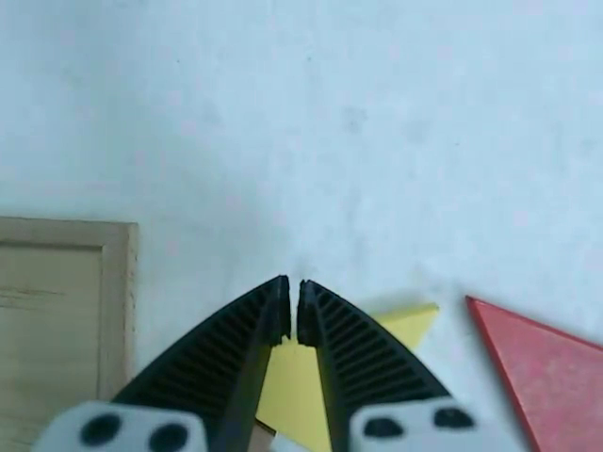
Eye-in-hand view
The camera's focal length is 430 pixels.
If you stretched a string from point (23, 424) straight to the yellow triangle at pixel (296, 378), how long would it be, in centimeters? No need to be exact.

My estimate is 13 cm.

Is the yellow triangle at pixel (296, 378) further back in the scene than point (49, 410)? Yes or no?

No.

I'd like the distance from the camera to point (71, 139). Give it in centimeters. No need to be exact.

Roughly 18 cm.

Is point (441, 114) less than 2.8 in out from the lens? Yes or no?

No.

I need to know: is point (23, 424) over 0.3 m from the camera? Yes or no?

No.

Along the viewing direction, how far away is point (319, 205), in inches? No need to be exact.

The depth is 6 in.

